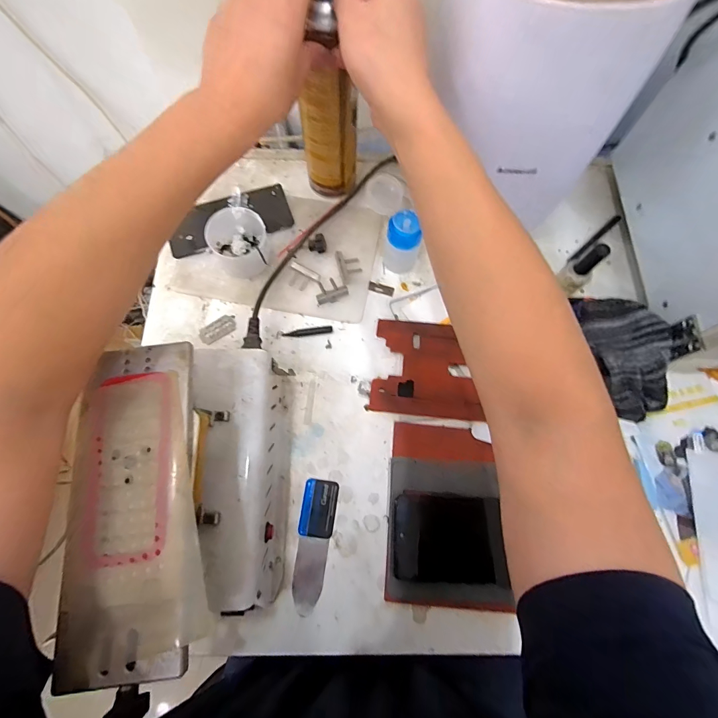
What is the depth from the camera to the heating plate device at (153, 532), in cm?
31.3
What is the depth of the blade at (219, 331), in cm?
44.0
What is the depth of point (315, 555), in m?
0.365
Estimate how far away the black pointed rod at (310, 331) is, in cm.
43.4
